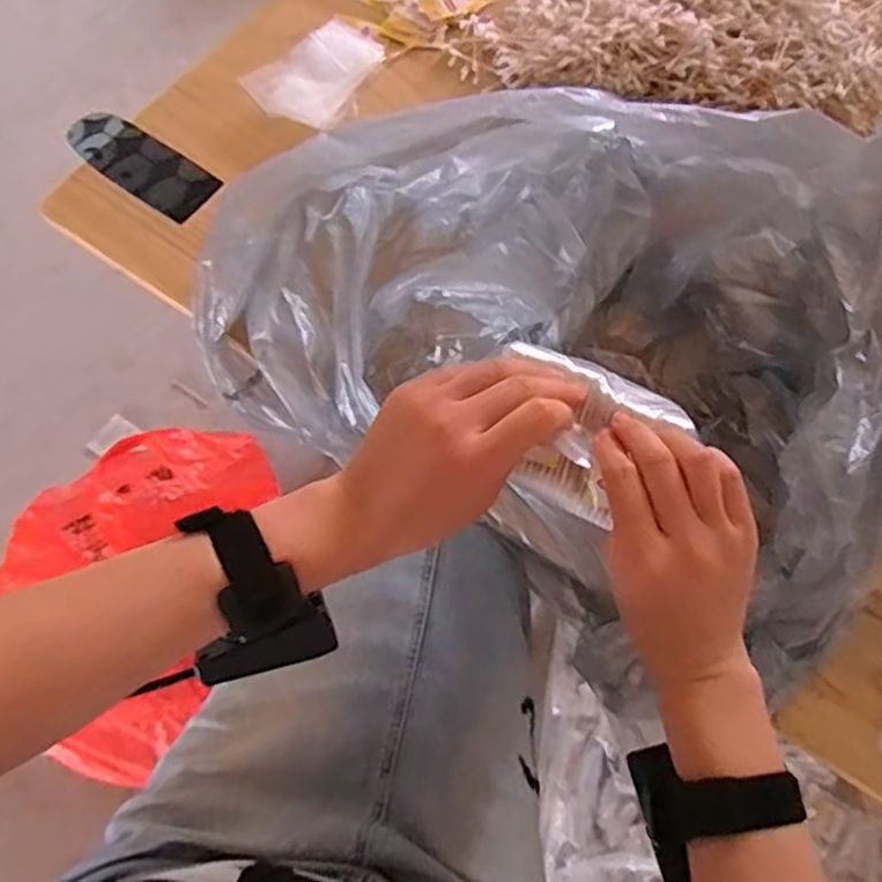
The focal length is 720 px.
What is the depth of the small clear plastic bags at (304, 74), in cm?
71.5
